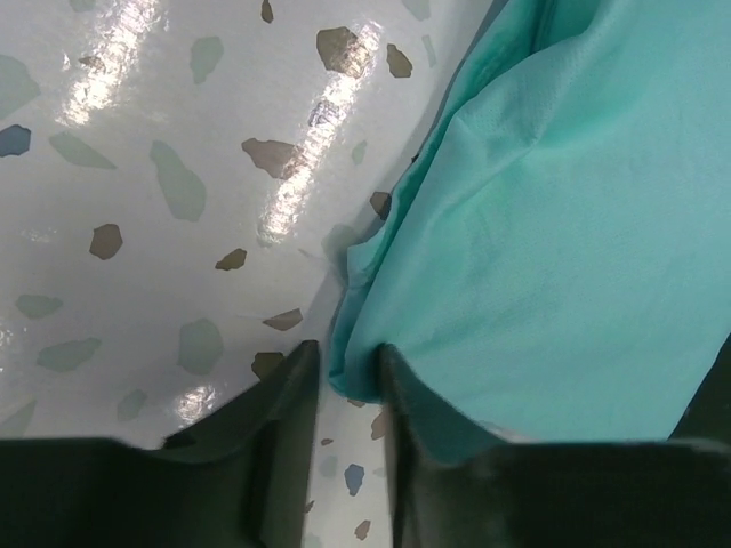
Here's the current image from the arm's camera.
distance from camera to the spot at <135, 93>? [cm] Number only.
11.9

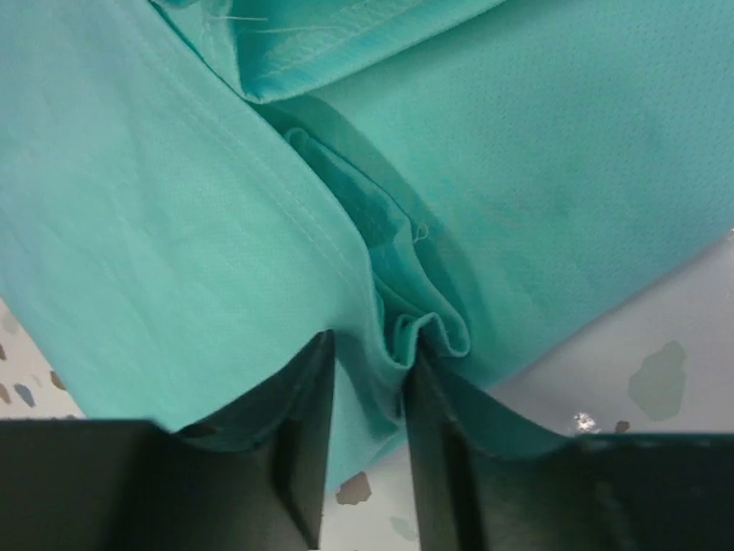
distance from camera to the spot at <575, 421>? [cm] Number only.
13.5

